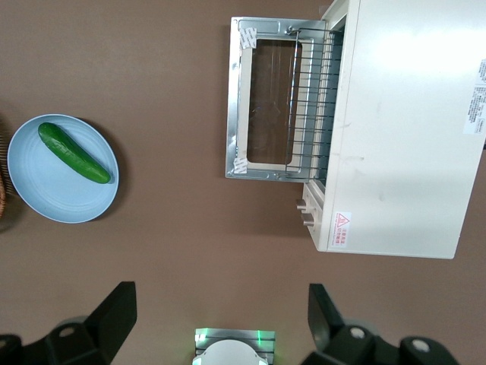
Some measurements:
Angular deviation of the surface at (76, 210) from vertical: 64 degrees
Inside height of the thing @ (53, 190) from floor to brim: 2.0cm
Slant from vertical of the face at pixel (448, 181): 89 degrees
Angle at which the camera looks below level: 75 degrees
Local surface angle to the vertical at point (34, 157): 78 degrees
